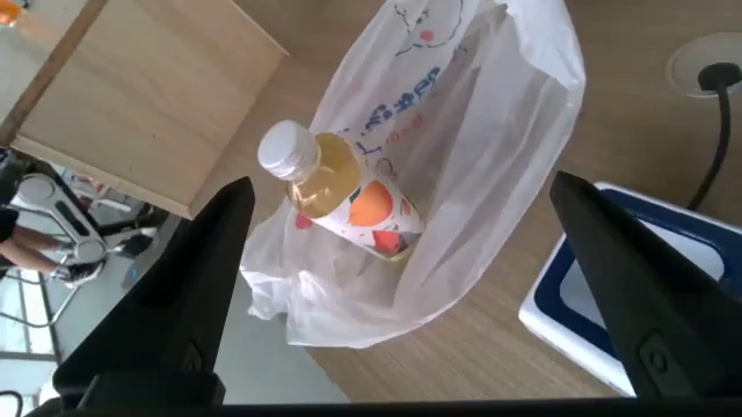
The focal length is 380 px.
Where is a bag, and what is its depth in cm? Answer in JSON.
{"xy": [487, 138], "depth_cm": 35.9}
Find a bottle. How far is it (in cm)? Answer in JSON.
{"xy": [342, 190], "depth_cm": 28.3}
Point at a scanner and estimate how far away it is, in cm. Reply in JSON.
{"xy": [603, 302], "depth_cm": 9.7}
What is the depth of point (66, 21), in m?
0.478
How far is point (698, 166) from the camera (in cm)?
27.0
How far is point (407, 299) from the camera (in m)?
0.298
